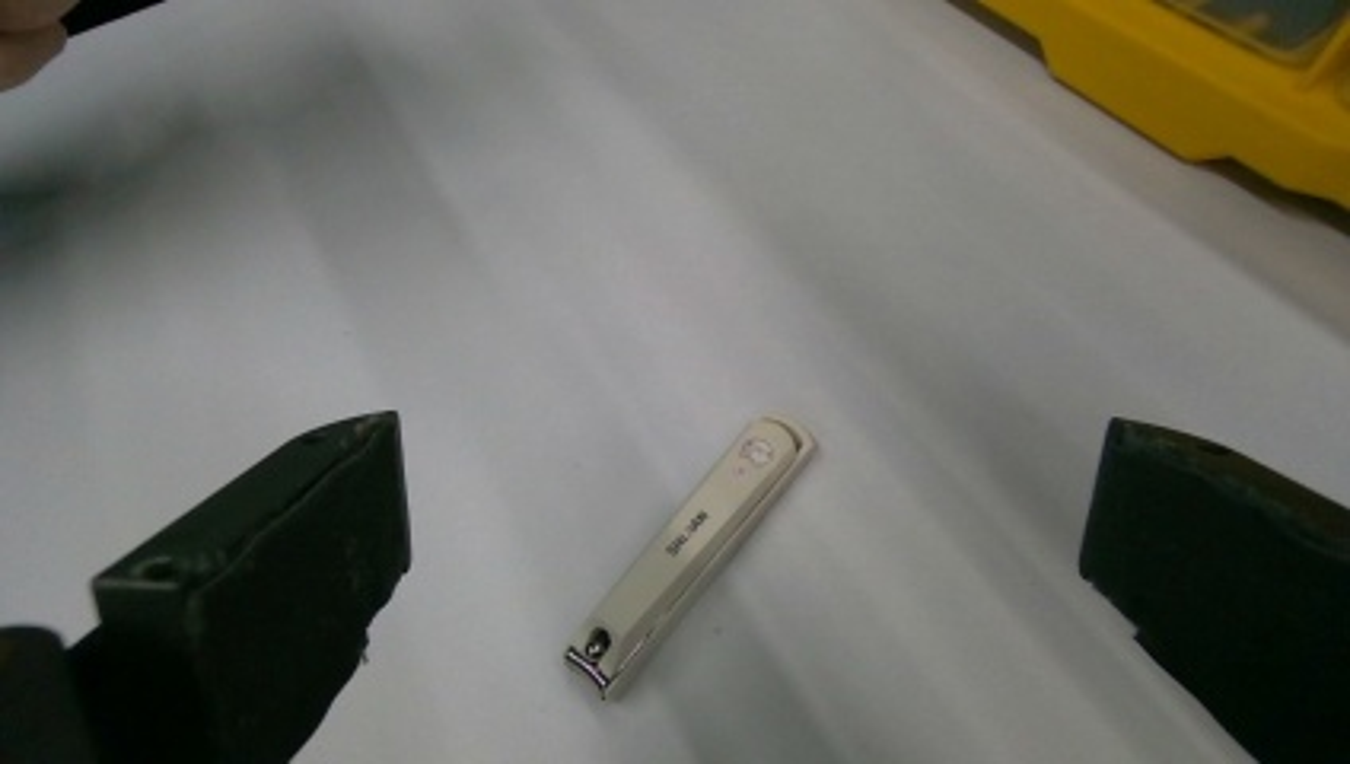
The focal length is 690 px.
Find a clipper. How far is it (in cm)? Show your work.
Pixel: (638, 612)
Endpoints: (586, 677), (791, 424)
Size in pixels = √((791 − 586)² + (677 − 424)²) = 326 px
Actual size ≈ 6.9 cm
Distance from the camera = focal length × actual size / size in pixels = 690 × 6.9 / 326 = 14.6 cm
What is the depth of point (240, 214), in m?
0.233
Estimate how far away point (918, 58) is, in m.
0.229
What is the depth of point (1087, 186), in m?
0.193
